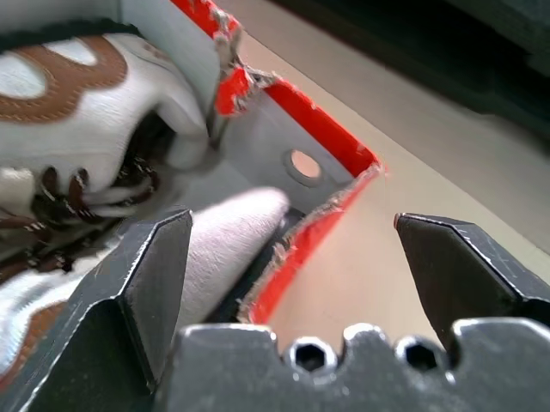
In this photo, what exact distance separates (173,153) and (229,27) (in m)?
0.07

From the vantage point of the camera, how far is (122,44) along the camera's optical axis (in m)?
0.15

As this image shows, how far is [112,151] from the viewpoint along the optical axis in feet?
0.43

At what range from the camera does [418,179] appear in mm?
240

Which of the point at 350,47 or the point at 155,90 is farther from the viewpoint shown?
the point at 350,47

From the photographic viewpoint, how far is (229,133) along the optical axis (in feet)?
0.61

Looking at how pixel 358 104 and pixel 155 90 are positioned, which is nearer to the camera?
pixel 155 90

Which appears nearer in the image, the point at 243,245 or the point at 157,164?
the point at 243,245

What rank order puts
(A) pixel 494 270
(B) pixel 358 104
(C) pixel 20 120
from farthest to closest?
(B) pixel 358 104 → (C) pixel 20 120 → (A) pixel 494 270

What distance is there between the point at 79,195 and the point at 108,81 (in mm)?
47

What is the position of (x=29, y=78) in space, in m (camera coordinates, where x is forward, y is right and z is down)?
(0.123, -0.088, -0.047)

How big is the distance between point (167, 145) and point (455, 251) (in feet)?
0.46

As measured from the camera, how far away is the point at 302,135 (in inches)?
6.05

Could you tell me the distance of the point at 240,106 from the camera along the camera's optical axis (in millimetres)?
142

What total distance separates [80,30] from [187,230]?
113 millimetres

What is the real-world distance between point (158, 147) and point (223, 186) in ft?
0.14

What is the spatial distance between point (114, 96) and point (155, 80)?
21 millimetres

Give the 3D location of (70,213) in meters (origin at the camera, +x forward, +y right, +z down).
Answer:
(0.134, -0.080, 0.003)

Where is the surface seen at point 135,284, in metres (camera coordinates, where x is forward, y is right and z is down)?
(0.063, -0.025, 0.015)

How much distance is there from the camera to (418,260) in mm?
93

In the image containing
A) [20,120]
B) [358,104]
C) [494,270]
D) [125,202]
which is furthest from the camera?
[358,104]

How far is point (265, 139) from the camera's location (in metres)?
0.17

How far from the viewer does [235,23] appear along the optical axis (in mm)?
143
